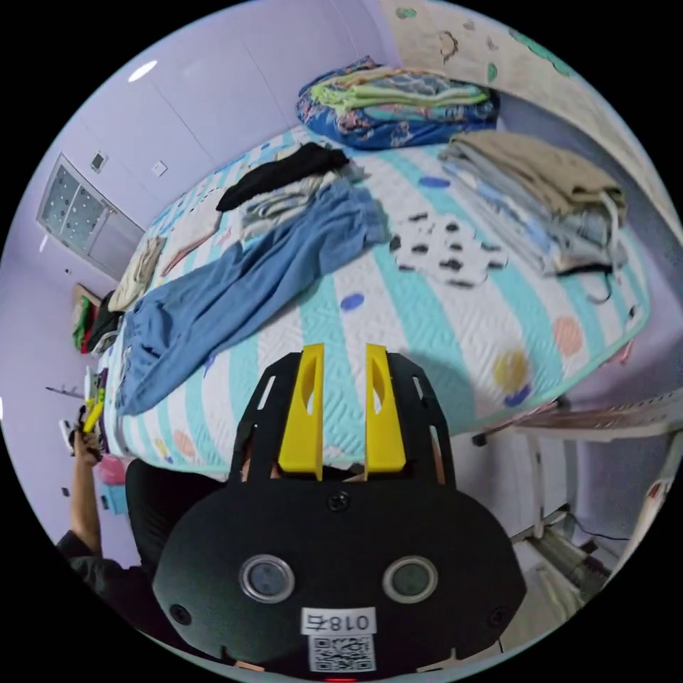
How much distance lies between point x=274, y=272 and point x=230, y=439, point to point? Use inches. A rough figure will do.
around 11 inches
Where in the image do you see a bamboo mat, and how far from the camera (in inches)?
no bamboo mat in view
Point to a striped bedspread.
x=427, y=313
